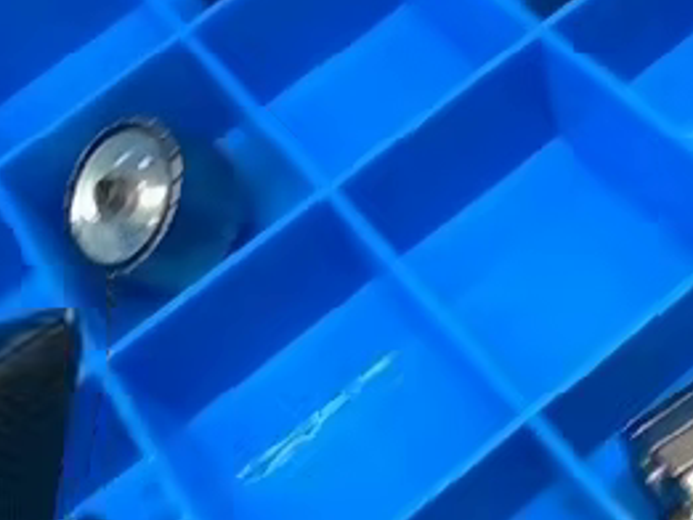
estimated 3D distance, the point at (120,38) to the point at (410,401)	13.0 cm
the point at (633,462) to the point at (558,481) dist	2.1 cm
which farther the point at (242,351) or the point at (503,505)	the point at (242,351)
the point at (120,38) depth	27.3 cm
point-to-point distance the point at (41,160)–the point at (503,505)	12.2 cm
the point at (41,160) depth estimate	22.8 cm
the point at (558,481) camera distance	18.7 cm
lens-to-point at (410,401) distance	20.9 cm
